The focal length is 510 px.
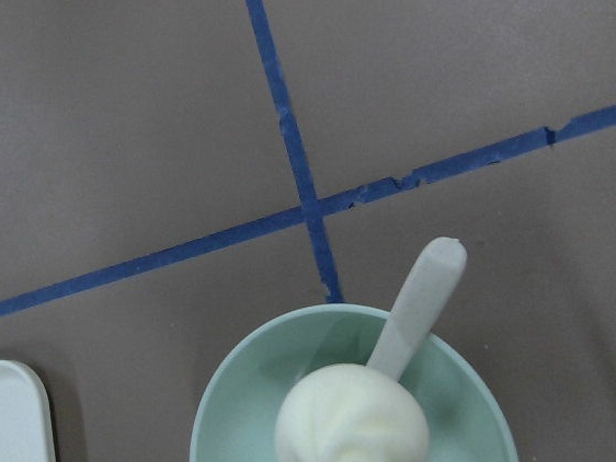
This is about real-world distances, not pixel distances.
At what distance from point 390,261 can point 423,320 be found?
6.8 centimetres

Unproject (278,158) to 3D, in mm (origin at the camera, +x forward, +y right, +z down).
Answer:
(288, -16, -41)

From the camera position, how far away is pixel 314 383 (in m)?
0.181

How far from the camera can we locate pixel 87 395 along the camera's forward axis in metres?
0.305

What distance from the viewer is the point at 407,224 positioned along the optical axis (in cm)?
26.3

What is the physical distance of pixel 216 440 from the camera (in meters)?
0.230

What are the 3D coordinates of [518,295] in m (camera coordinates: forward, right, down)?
(0.244, 0.102, 0.031)

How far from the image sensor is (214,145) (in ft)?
0.988

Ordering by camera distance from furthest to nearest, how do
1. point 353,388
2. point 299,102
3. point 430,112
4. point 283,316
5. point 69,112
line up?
point 69,112 → point 299,102 → point 430,112 → point 283,316 → point 353,388

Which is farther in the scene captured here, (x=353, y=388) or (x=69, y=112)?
(x=69, y=112)

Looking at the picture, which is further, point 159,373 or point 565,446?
point 159,373

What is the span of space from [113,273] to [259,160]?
0.114 meters

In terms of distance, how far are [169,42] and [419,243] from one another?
20.0cm

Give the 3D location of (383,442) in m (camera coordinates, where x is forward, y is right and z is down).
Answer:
(0.159, 0.024, 0.067)

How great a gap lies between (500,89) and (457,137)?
3.2cm

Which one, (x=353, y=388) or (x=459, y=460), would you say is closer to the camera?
(x=353, y=388)

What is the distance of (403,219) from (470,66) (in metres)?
0.087

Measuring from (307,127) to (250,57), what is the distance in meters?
0.058

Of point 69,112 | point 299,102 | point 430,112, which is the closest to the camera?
point 430,112

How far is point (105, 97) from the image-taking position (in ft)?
1.077

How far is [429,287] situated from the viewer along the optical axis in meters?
0.194

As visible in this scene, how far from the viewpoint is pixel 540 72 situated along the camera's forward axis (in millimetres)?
253

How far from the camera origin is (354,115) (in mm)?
278
